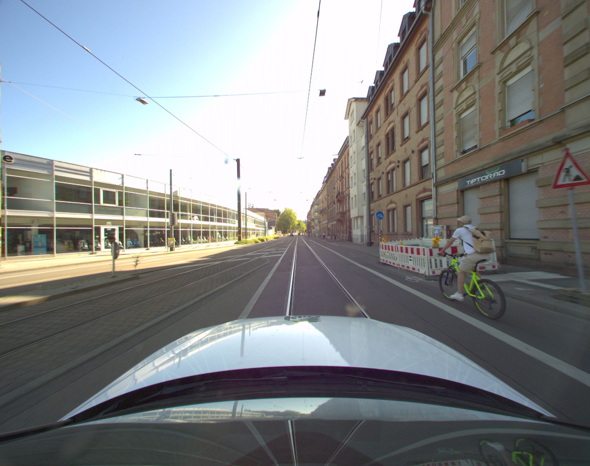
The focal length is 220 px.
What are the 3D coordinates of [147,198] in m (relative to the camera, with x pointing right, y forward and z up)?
(-15.48, 22.49, 3.38)

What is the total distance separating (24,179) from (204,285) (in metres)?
20.6

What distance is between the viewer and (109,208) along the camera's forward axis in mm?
19519

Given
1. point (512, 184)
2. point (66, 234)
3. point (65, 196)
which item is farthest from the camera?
point (66, 234)

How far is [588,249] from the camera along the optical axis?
5898 millimetres

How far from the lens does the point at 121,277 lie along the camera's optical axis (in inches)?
289

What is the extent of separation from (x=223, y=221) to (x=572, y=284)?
40449 millimetres

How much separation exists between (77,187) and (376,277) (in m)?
26.7

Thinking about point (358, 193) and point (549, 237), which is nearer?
point (549, 237)

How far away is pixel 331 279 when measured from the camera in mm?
7143

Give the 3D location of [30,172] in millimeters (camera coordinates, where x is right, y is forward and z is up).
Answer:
(-19418, 15966, 4250)

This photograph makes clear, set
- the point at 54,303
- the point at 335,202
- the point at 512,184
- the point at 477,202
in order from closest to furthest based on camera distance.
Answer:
the point at 54,303, the point at 512,184, the point at 477,202, the point at 335,202

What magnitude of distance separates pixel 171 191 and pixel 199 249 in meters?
6.25

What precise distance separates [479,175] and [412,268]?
5.21m

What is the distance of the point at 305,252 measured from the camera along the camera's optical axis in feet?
55.6

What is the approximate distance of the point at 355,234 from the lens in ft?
100

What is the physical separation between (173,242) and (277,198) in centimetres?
3005

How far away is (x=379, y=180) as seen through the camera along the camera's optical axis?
71.4ft

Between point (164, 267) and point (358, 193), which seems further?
point (358, 193)

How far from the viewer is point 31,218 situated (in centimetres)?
1626

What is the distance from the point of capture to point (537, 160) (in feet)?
23.9

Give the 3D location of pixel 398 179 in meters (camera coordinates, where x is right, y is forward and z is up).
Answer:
(7.76, 17.16, 3.98)

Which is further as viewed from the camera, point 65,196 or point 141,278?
point 65,196
